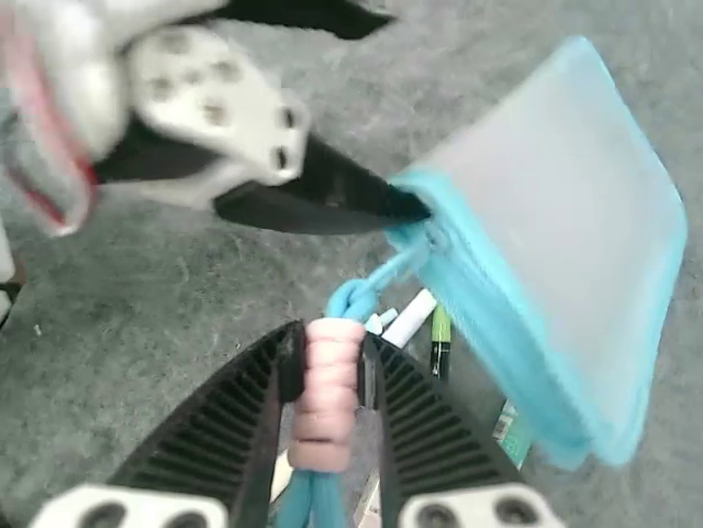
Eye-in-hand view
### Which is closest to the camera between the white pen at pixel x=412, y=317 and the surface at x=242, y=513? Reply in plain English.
Between the white pen at pixel x=412, y=317 and the surface at x=242, y=513, the one more in the foreground is the surface at x=242, y=513.

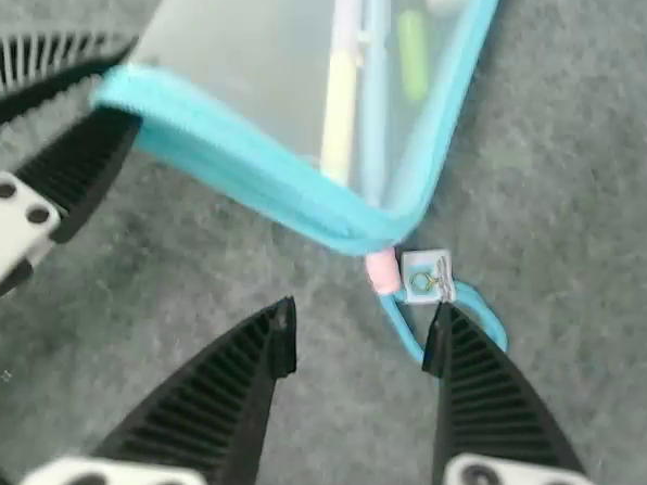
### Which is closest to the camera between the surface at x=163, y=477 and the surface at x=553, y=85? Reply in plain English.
Between the surface at x=163, y=477 and the surface at x=553, y=85, the one more in the foreground is the surface at x=163, y=477.

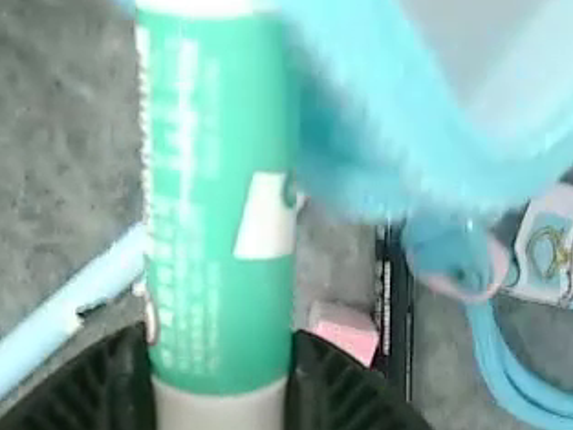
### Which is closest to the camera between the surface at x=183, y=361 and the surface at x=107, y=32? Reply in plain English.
Between the surface at x=183, y=361 and the surface at x=107, y=32, the one more in the foreground is the surface at x=183, y=361.

